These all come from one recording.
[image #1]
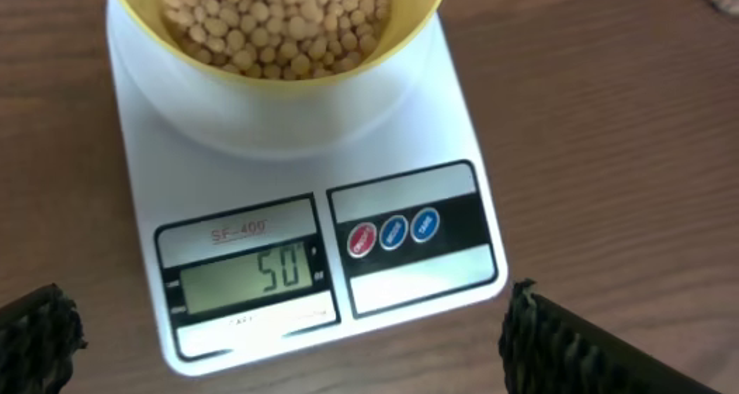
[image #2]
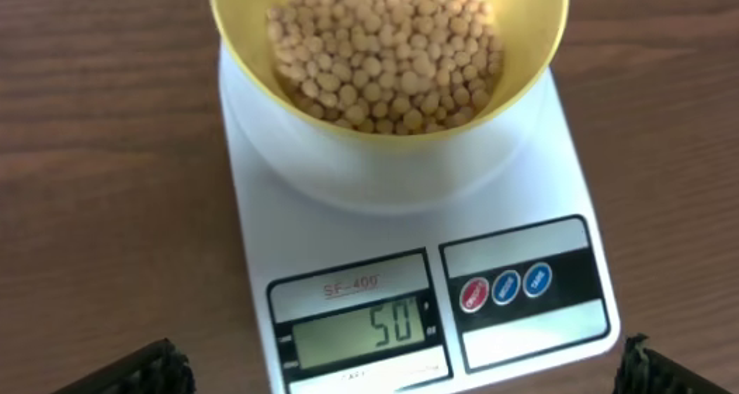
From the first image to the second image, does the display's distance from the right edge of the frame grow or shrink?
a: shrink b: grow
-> a
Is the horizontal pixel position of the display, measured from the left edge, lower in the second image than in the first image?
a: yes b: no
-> b
